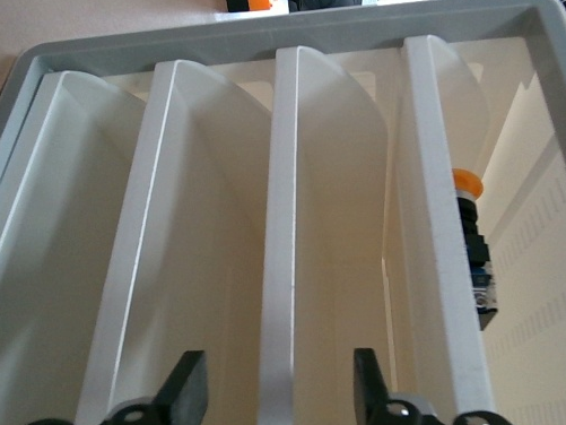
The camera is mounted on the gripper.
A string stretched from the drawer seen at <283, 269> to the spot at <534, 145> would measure 149 mm.
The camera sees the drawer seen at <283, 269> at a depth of 172 mm.
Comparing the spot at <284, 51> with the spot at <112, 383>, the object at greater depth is the spot at <284, 51>.
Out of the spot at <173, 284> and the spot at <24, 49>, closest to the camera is the spot at <173, 284>.
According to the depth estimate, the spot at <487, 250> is 205 mm from the camera.
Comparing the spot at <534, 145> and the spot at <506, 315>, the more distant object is the spot at <506, 315>.
